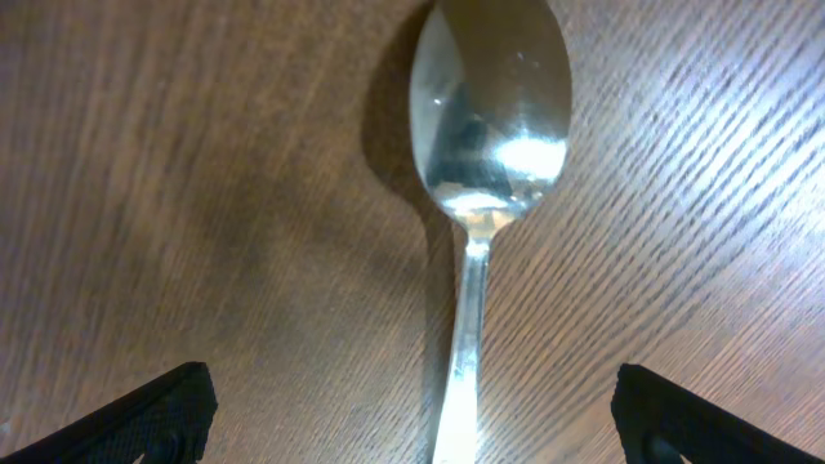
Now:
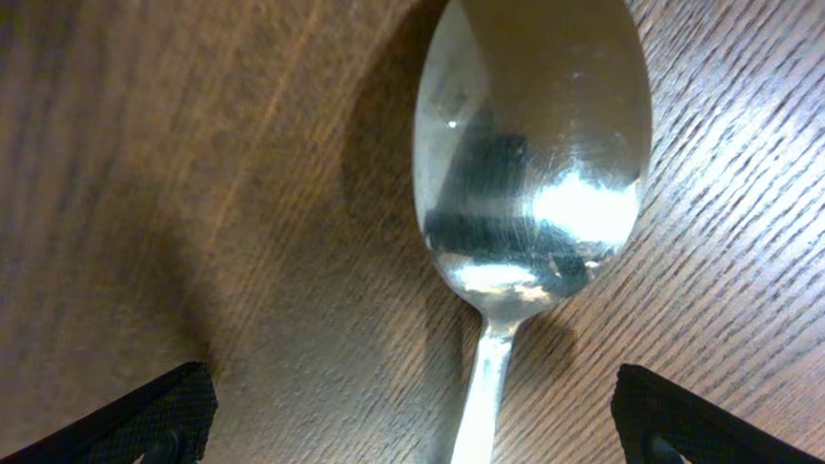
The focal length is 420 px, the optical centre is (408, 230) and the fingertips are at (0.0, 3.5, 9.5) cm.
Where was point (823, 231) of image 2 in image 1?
[720, 168]
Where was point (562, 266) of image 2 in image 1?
[519, 191]
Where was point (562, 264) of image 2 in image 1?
[519, 190]
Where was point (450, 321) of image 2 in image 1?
[445, 248]
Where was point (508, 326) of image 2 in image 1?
[485, 234]
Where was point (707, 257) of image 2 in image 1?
[635, 191]
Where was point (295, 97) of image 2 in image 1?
[328, 84]
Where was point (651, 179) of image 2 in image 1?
[585, 133]
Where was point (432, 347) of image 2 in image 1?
[432, 272]
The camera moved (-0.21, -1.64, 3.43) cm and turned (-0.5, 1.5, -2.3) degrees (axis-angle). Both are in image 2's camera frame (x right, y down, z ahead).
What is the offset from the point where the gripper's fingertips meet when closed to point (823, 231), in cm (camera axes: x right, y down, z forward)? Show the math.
Match in image 1: (720, 168)
Lens distortion: small
Corrected for the turn = (720, 168) rotated by (0.5, -1.5, 2.3) degrees = (706, 178)
Parallax in x = 706 - 823 = -117 px
Pixels from centre = 706 - 408 = 298 px
Depth = (focal length * move right - pixels from centre * move ahead) / parallax = (420 * (-0.21) - 298 * 3.43) / (-117) = (-88.2 - 1022.14) / (-117) = -1110.34 / (-117) = 9.5 cm
Right of the camera = (x - centre x) * depth / focal length = (823 - 408) * 9.5 / 420 = 9.4 cm
Down from the camera = (y - centre y) * depth / focal length = (231 - 230) * 9.5 / 420 = 0.0 cm
Offset = (right, down, depth) - fingertips = (9.4, 0.0, 9.5) - (0.0, 3.5, 9.5) = (9.4, -3.5, 0.0) cm
Between the fingers? no
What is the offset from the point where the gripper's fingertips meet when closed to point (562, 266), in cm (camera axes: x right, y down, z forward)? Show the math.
Match in image 1: (519, 191)
Lens distortion: small
Corrected for the turn = (519, 191) rotated by (0.5, -1.5, 2.3) degrees = (509, 192)
Parallax in y = 192 - 266 = -74 px
Pixels from centre = 192 - 230 = -38 px
Depth = (focal length * move down - pixels from centre * move ahead) / parallax = (420 * (-1.64) - (-38) * 3.43) / (-74) = (-688.8 - (-130.34)) / (-74) = -558.46 / (-74) = 7.5 cm
Right of the camera = (x - centre x) * depth / focal length = (562 - 408) * 7.5 / 420 = 2.8 cm
Down from the camera = (y - centre y) * depth / focal length = (266 - 230) * 7.5 / 420 = 0.6 cm
Offset = (right, down, depth) - fingertips = (2.8, 0.6, 7.5) - (0.0, 3.5, 9.5) = (2.8, -2.9, -2.0) cm
Between the fingers? no
